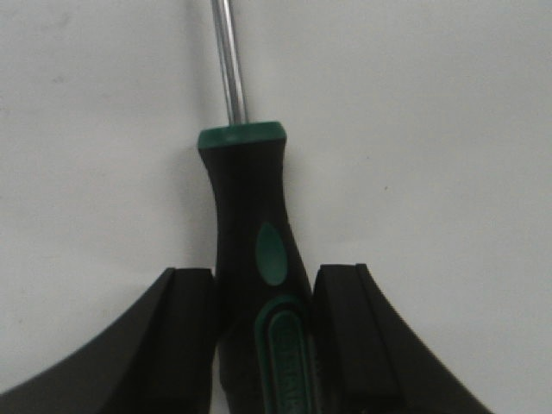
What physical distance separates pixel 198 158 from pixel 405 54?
78mm

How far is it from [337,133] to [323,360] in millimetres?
77

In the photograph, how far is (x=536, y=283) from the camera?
0.162 m

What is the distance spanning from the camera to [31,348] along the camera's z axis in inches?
5.39

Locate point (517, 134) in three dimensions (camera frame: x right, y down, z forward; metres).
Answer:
(0.090, -0.019, 0.154)

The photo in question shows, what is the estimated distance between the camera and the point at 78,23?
129 mm

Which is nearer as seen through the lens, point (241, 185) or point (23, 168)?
point (241, 185)

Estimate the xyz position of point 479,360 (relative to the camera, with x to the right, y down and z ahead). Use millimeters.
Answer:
(81, 65, 162)

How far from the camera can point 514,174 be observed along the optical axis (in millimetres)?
156

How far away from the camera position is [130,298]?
14.1cm

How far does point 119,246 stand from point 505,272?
13.9 centimetres

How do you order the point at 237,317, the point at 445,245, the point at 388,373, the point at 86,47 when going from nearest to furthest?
the point at 388,373 → the point at 237,317 → the point at 86,47 → the point at 445,245

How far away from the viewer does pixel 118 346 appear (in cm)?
7.5

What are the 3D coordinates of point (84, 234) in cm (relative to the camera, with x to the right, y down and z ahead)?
(-5.7, 1.5, 13.7)

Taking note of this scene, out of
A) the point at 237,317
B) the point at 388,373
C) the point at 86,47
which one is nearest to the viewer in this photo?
the point at 388,373

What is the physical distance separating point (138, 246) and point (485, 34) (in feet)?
0.451

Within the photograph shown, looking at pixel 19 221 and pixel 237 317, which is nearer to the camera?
pixel 237 317

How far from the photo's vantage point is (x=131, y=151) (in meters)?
0.136

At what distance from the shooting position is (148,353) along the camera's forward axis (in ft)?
0.255

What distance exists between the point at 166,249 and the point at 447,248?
0.100 metres

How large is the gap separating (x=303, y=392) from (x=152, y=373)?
1.77 inches

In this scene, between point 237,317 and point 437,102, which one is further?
point 437,102

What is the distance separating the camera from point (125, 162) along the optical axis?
13.6cm
